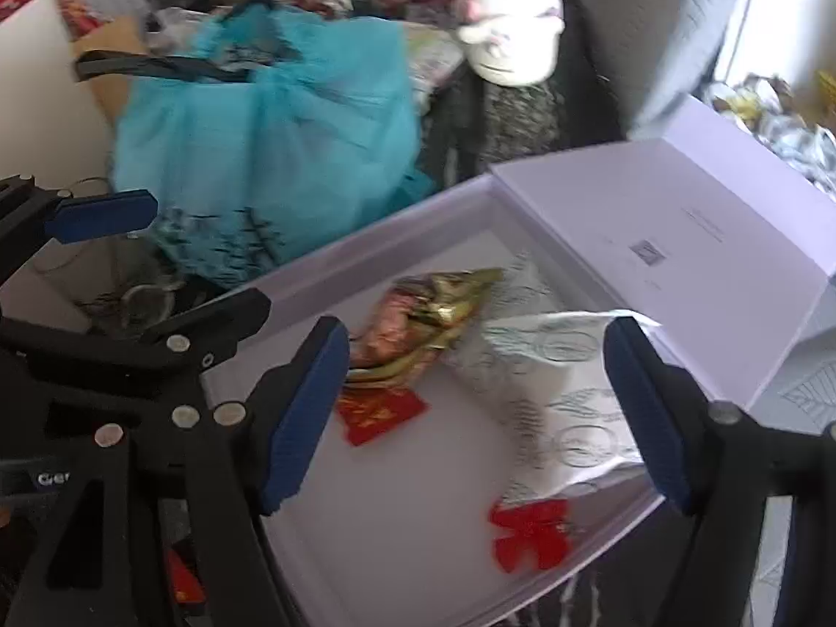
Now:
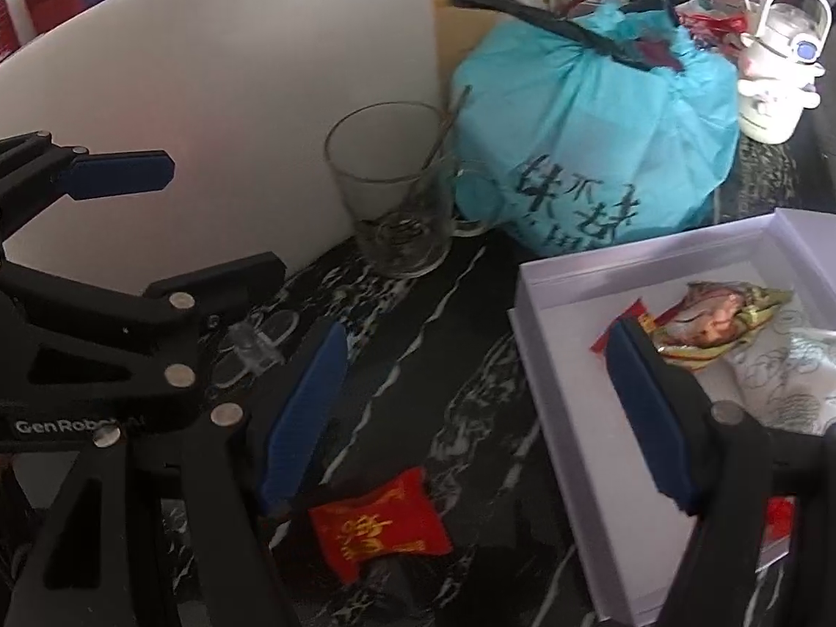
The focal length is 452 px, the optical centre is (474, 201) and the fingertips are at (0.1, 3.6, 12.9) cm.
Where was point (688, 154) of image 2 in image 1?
[324, 147]
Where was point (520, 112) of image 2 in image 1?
[146, 164]
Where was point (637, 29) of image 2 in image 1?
[237, 33]
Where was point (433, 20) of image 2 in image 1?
[90, 91]
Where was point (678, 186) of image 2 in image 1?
[316, 188]
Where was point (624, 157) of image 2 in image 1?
[225, 181]
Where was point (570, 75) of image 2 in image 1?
[168, 112]
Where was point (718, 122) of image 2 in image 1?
[373, 96]
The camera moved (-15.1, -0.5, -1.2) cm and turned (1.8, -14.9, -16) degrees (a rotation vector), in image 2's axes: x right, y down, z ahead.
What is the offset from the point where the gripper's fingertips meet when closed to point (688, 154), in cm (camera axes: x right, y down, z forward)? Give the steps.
In image 1: (324, 147)
Lens distortion: too large to triangulate
Depth ~ 26.9 cm
Right of the camera ~ 13.9 cm
Down from the camera ~ -3.1 cm
Offset = (right, down, depth) - fingertips = (13.9, -3.1, 26.9) - (0.1, 3.6, 12.9) = (13.8, -6.7, 14.0) cm
Between the fingers? no
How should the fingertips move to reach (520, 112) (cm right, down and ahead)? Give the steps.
In image 1: (146, 164)
Lens distortion: too large to triangulate
Depth ~ 27.1 cm
Right of the camera = (x - centre x) * depth / focal length = (520 - 474) * 27.1 / 452 = 2.8 cm
Down from the camera = (y - centre y) * depth / focal length = (112 - 201) * 27.1 / 452 = -5.3 cm
Offset = (right, down, depth) - fingertips = (2.8, -5.3, 27.1) - (0.1, 3.6, 12.9) = (2.7, -8.9, 14.2) cm
Between the fingers? no
